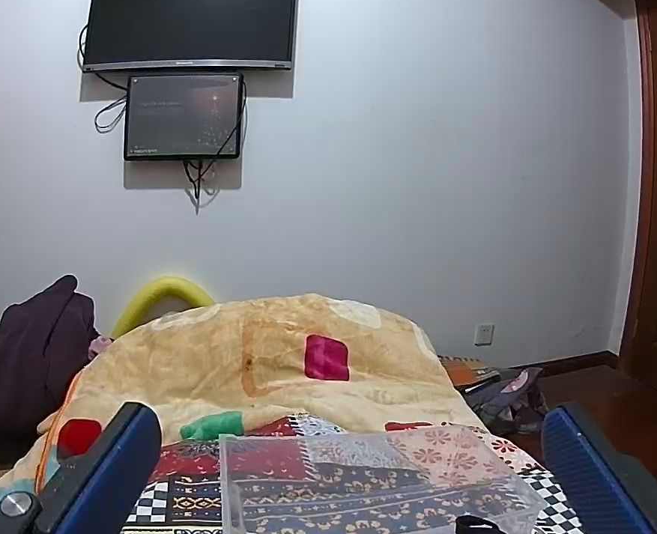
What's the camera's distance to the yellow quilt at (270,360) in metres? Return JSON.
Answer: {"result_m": 0.81}
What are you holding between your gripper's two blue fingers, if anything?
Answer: Nothing clearly gripped
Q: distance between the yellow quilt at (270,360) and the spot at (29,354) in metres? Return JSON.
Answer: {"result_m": 0.48}
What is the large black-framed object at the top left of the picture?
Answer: It is a flat-screen television mounted on the wall.
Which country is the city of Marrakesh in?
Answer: Marrakesh is in Morocco.
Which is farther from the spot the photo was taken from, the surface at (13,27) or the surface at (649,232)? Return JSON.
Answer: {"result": "surface at (649,232)"}
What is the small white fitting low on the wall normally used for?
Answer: Plugging in electrical devices
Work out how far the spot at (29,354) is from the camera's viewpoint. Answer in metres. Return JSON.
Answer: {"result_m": 0.74}
